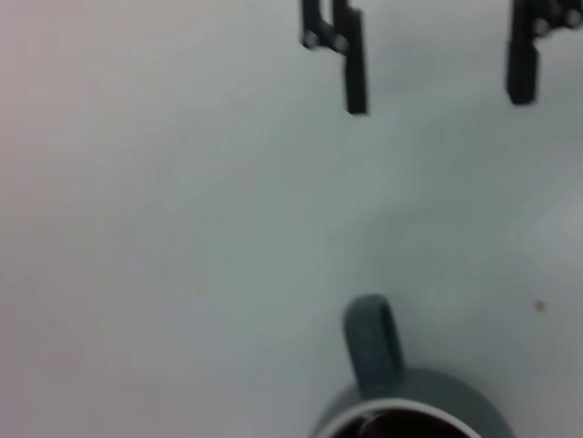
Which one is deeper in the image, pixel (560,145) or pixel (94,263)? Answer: Pixel (94,263)
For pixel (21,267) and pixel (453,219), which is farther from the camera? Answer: Pixel (21,267)
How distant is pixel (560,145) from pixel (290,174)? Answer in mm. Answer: 130 millimetres
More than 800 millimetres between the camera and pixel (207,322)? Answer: No
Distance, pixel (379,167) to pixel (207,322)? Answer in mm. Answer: 117 millimetres
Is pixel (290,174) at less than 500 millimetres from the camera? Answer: Yes
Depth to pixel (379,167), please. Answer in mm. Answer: 330 millimetres
